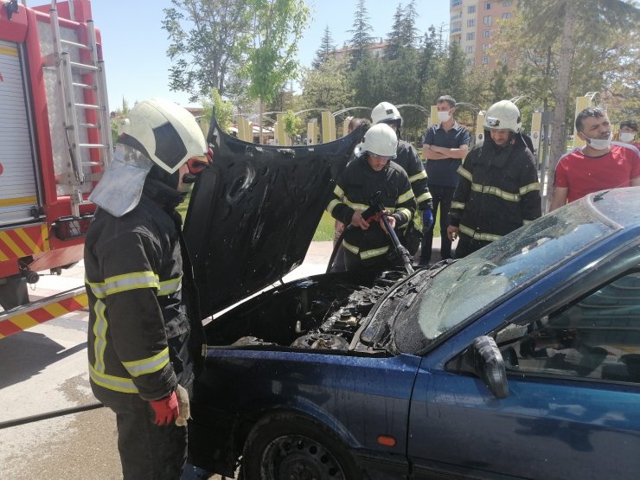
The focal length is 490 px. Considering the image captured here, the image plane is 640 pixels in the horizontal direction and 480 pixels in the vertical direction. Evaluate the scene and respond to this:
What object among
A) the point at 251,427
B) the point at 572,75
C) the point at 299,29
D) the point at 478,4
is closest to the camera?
the point at 251,427

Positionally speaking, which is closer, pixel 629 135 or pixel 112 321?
pixel 112 321

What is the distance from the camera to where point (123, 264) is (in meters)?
1.68

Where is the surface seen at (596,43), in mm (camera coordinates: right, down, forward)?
(9723, -6908, 17344)

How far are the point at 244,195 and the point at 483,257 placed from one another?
1.28 metres

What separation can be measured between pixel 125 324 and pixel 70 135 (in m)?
2.95

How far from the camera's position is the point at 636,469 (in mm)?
1482

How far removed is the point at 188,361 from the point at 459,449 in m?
1.13

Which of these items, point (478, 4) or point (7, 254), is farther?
point (478, 4)

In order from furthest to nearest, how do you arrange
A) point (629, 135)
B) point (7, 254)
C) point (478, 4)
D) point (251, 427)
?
point (478, 4)
point (629, 135)
point (7, 254)
point (251, 427)

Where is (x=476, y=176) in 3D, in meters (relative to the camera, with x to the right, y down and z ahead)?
(1.25, -0.51, 3.93)

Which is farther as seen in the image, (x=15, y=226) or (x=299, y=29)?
(x=299, y=29)

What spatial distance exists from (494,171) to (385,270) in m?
1.16

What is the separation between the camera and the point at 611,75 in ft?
82.8

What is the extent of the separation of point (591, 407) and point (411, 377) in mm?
578

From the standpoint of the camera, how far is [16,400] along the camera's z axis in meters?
3.58

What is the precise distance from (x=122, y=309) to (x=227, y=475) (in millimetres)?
1045

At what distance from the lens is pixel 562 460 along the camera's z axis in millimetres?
1571

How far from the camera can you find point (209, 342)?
9.18 feet

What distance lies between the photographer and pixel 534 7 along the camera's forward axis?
15523mm

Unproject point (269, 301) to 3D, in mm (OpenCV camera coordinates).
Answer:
(-328, 398, 3193)

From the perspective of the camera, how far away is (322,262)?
7.11 metres

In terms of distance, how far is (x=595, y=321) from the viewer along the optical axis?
1.73 m
